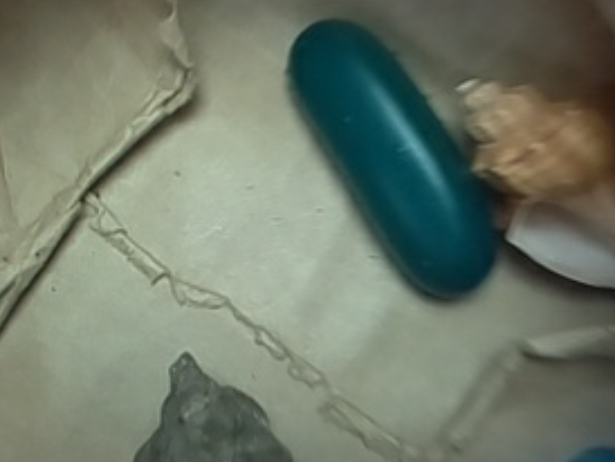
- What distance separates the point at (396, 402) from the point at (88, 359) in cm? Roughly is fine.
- 8 cm
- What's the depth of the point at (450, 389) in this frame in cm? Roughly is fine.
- 18 cm
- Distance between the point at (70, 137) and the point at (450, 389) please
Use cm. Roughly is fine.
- 11 cm
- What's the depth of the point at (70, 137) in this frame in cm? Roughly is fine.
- 18 cm
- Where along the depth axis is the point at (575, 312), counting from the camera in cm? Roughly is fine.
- 18 cm
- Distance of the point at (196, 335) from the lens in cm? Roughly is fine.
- 18 cm
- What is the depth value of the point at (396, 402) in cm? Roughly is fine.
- 18 cm
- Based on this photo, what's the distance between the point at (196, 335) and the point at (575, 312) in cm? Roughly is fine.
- 9 cm
